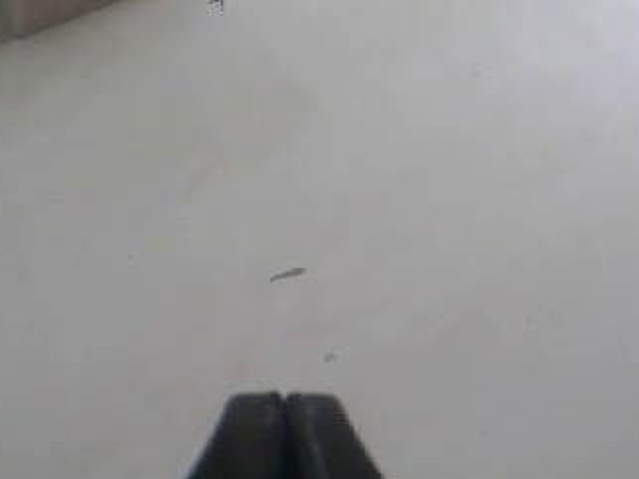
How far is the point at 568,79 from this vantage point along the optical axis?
1.318ft

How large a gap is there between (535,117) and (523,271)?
0.064 meters

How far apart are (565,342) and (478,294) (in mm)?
39

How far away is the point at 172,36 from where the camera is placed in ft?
1.145

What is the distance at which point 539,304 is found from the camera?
37.3 cm

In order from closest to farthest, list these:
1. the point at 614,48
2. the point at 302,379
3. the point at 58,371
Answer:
the point at 58,371, the point at 302,379, the point at 614,48

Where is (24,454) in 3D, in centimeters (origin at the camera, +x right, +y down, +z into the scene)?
(-9.1, 6.7, 30.1)

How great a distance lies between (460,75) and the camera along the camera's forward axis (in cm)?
38.5

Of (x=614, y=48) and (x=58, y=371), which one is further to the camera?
(x=614, y=48)

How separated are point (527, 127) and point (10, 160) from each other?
0.654ft

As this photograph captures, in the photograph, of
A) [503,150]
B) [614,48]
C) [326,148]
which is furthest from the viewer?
[614,48]

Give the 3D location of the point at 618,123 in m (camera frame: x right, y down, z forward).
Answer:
(0.123, -0.048, 0.405)

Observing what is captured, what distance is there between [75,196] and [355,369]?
0.374ft

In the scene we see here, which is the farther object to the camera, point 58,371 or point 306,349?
point 306,349

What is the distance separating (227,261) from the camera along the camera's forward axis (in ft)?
1.104

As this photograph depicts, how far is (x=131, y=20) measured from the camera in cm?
34.5

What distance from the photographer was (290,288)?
0.342 meters

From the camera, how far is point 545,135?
1.285 feet

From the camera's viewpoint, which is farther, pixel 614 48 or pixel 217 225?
pixel 614 48

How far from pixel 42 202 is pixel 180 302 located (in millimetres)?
57

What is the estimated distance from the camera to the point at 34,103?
12.87 inches

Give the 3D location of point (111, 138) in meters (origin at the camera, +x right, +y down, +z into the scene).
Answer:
(-0.072, -0.035, 0.333)

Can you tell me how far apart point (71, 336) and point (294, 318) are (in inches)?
3.01
